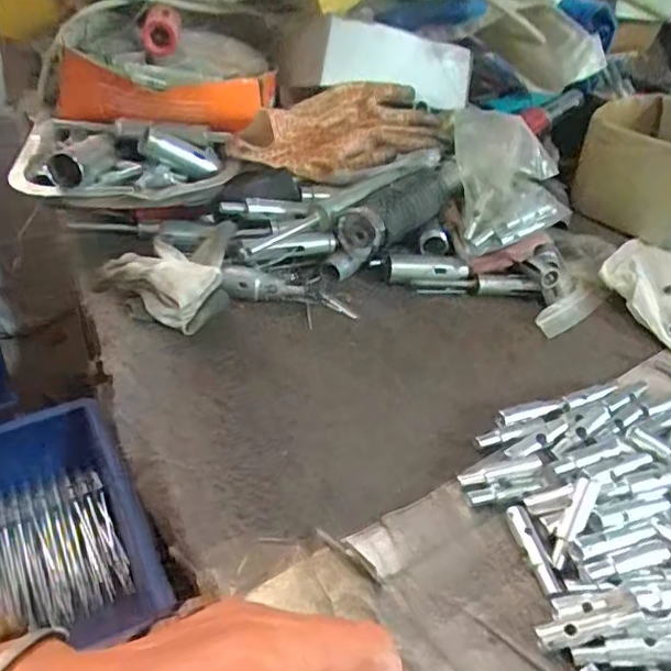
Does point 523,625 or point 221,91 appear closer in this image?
point 523,625

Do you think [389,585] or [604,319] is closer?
[389,585]

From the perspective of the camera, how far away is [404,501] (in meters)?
0.352

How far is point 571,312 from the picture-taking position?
20.32 inches

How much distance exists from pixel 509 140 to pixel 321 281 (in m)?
0.220

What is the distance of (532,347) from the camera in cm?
48.8

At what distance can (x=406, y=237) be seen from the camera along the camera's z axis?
21.09 inches

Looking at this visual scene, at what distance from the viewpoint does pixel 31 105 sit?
63.6 centimetres

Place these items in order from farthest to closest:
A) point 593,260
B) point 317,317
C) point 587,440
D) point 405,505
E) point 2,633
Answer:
point 593,260 → point 317,317 → point 587,440 → point 405,505 → point 2,633

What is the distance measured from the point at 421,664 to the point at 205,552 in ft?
0.389

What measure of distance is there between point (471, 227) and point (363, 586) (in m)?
0.335

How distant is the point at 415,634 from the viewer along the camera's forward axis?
29.2cm

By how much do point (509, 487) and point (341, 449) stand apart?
0.336ft

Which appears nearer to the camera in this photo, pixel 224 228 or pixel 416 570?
pixel 416 570

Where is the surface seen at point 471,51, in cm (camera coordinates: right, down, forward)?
(14.4, -30.2, 65.1)

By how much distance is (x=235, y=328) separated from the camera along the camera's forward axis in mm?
461

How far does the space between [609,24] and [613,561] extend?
58.0 cm

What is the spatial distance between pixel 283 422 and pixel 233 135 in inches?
10.84

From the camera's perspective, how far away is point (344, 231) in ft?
1.691

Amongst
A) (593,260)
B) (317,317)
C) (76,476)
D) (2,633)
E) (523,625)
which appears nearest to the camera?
(2,633)

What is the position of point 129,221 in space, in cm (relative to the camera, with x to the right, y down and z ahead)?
(-17.8, -9.8, 52.9)

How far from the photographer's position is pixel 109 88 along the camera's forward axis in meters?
0.519

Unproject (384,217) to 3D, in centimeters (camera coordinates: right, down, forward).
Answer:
(4.1, -9.9, 51.5)
